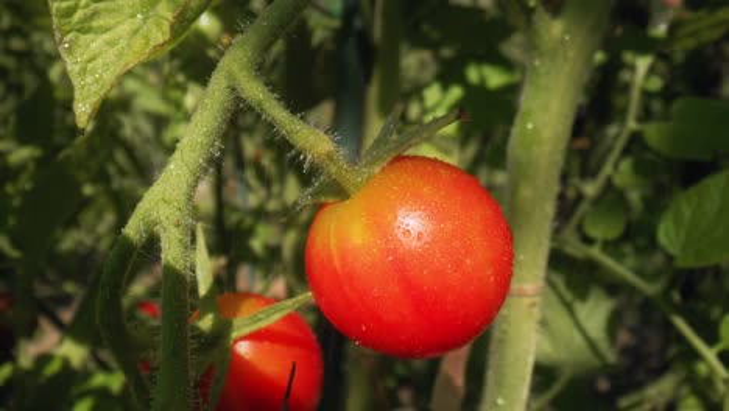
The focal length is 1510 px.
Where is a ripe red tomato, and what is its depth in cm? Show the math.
Location: (412, 259)
Opposite edges: (313, 295), (507, 224)
Span in pixels = √((507 - 313)² + (295 - 224)²) = 207 px
True span ≈ 4.0 cm
Depth = focal length × true span / span in pixels = 1510 × 4.0 / 207 = 29.2 cm
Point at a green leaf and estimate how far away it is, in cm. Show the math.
Location: (575, 329)
Opposite edges: (555, 273), (581, 372)
Span in pixels = √((581 - 555)² + (372 - 273)²) = 102 px
True span ≈ 3.0 cm
Depth = focal length × true span / span in pixels = 1510 × 3.0 / 102 = 44.4 cm
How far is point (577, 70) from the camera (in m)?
0.329
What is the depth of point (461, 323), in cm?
29.7
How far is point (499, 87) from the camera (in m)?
0.425
